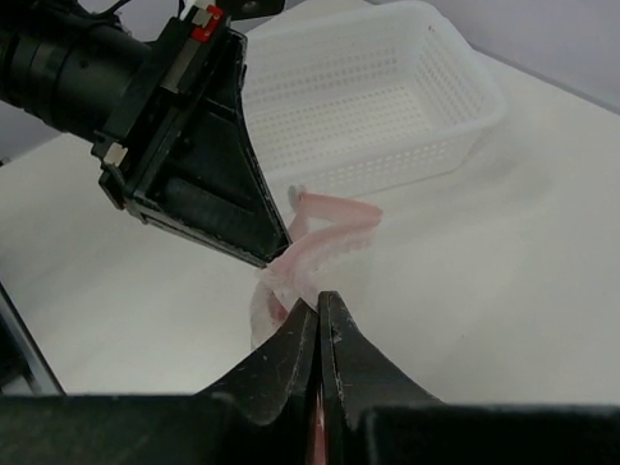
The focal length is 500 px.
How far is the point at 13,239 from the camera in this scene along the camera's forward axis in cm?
62.0

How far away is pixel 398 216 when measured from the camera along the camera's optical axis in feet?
1.872

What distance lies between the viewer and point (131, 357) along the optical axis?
0.502 metres

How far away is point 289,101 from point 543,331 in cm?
44.2

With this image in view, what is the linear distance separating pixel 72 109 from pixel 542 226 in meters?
0.476

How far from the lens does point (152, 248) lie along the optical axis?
0.584 m

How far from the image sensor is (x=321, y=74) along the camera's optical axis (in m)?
0.688

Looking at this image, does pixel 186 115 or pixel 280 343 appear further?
pixel 186 115

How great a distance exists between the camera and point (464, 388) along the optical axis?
1.441 ft

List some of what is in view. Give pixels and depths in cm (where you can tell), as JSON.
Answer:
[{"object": "pink strip", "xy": [333, 231]}, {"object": "perforated tray", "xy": [371, 91], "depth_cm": 70.5}]

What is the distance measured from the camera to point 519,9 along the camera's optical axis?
68.5cm

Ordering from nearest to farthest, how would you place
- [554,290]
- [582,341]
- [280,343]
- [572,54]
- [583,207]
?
[280,343] < [582,341] < [554,290] < [583,207] < [572,54]

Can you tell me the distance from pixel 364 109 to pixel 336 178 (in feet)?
0.645

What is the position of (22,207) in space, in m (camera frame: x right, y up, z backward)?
(-0.368, 0.032, -0.653)

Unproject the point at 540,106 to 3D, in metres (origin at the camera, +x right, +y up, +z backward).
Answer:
(0.310, 0.169, -0.658)

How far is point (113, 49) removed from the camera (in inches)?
9.29

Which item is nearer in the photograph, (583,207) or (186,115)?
(186,115)

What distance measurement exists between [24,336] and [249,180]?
0.412m
